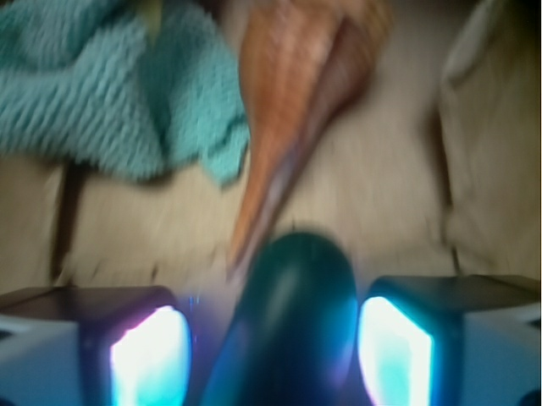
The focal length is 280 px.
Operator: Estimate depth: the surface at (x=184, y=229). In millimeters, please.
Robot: 74mm
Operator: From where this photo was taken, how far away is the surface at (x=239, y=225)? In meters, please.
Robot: 0.067m
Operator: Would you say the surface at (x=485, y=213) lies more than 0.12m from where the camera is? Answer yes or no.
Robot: no
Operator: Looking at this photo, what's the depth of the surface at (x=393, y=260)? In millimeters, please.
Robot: 66mm
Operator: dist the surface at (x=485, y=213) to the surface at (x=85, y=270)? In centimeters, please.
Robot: 10.4cm
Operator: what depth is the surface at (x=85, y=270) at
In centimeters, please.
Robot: 7.4cm
